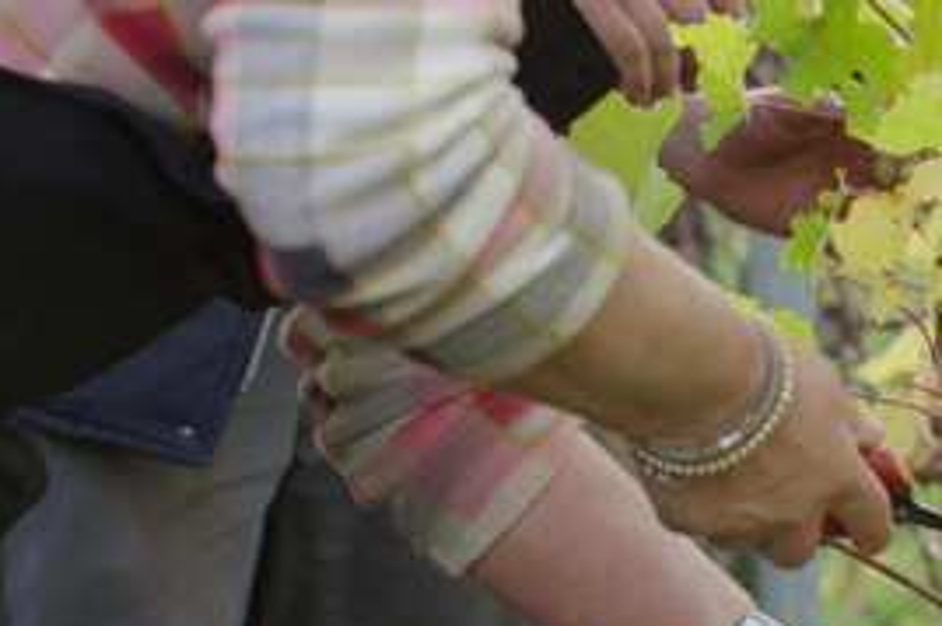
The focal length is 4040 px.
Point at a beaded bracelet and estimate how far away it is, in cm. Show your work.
Position in the image: (733, 435)
Opposite edges: (656, 480), (793, 368)
Size in the image = √((793 − 656)² + (480 − 368)²) = 177 px
Real size ≈ 7.2 cm
Distance from the camera = focal length × real size ÷ size in the image = 4040 × 7.2 ÷ 177 = 164.3 cm
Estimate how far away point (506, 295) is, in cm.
148.4
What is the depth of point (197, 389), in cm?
237.1
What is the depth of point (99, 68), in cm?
166.4
